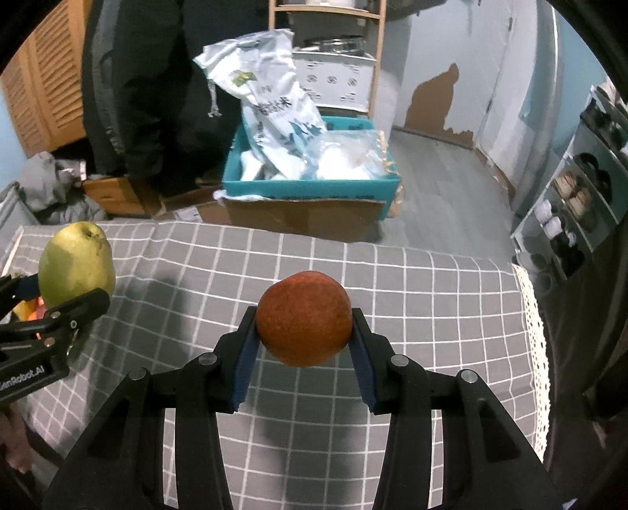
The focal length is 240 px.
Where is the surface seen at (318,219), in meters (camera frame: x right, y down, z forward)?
(0.030, -0.073, 0.513)

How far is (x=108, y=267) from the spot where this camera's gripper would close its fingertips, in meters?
0.142

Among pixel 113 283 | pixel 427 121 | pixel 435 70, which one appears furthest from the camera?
pixel 427 121

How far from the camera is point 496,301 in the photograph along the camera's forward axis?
261mm

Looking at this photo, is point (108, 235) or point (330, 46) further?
point (330, 46)

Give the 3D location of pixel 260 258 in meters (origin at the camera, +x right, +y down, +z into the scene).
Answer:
(-0.055, 0.006, 0.302)

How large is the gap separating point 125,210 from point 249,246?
82.9 centimetres

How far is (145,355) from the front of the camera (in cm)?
21.8

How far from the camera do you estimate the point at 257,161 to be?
1.673 ft

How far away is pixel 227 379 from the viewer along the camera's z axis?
0.065m

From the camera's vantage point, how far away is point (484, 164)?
1237 millimetres

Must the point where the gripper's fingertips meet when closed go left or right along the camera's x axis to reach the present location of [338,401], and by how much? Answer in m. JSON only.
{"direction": "right", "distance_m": 0.036}

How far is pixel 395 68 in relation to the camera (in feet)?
2.298

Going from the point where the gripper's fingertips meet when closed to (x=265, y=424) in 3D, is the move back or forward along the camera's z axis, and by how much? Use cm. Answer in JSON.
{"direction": "forward", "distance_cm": 7.3}

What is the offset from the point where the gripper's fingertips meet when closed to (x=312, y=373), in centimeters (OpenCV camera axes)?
(0.8, 9.2, 11.0)

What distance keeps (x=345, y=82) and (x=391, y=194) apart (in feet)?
1.138

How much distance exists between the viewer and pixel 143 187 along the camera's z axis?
29.24 inches

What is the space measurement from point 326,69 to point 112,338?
0.710 metres

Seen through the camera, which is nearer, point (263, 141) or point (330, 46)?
point (263, 141)

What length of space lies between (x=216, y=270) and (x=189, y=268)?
37mm

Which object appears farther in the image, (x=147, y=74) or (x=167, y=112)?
(x=167, y=112)

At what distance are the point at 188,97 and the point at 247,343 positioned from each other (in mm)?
624

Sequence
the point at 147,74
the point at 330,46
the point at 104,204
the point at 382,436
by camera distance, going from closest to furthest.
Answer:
the point at 382,436 < the point at 147,74 < the point at 330,46 < the point at 104,204

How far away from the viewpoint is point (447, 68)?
3.061 feet

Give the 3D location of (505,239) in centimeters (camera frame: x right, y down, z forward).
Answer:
(95.6, -7.0, 85.0)

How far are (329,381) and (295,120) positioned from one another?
1.629ft

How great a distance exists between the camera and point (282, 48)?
390mm
